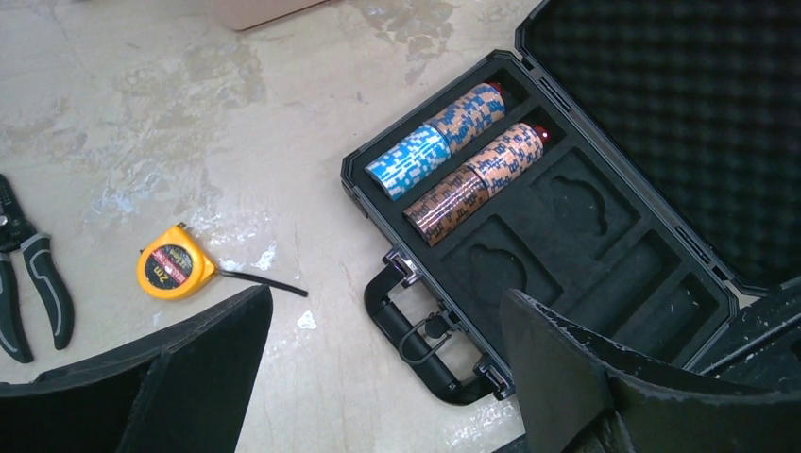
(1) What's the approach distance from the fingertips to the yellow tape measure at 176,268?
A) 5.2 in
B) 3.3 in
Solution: A)
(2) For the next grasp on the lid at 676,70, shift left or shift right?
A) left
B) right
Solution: B)
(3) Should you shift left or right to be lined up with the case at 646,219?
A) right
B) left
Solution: A)
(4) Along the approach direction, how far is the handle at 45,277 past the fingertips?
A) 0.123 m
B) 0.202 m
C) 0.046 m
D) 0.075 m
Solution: A)
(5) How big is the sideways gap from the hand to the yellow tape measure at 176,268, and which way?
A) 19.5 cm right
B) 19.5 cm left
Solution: B)
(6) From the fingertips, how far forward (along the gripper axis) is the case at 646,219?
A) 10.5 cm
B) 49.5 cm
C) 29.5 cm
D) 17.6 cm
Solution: D)
